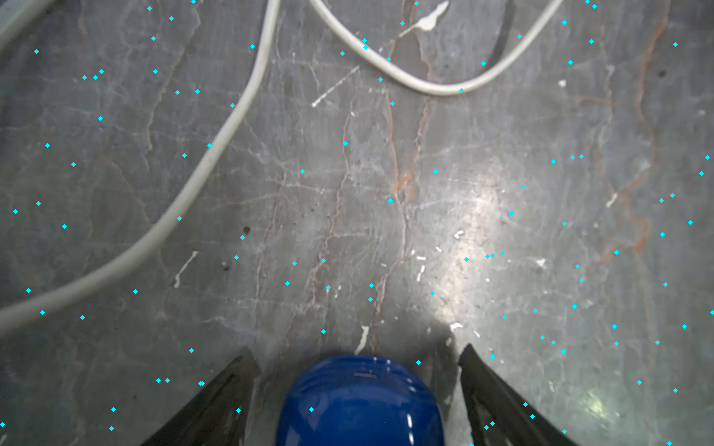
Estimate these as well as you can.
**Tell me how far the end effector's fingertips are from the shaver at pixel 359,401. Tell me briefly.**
That's about 0.7 inches.

